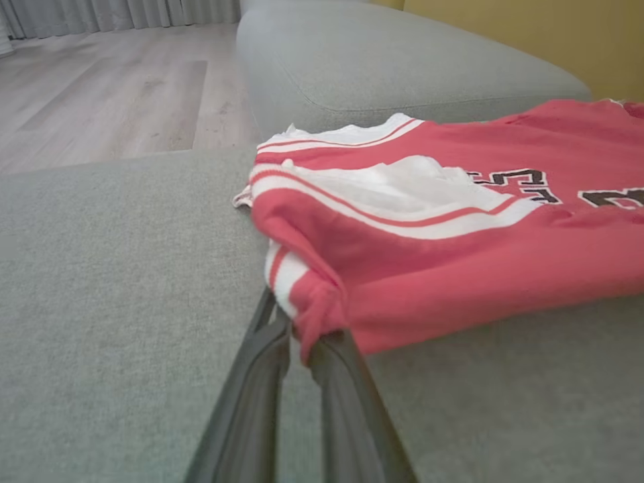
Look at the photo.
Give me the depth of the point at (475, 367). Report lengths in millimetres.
That's 137mm.
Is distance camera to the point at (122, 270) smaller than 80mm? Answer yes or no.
no
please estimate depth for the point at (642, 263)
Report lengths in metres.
About 0.150m.
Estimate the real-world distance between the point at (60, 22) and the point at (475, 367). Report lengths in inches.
roughly 153.6in
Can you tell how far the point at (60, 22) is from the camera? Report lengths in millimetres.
I'd estimate 2608mm.
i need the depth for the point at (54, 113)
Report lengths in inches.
Its depth is about 51.6in.
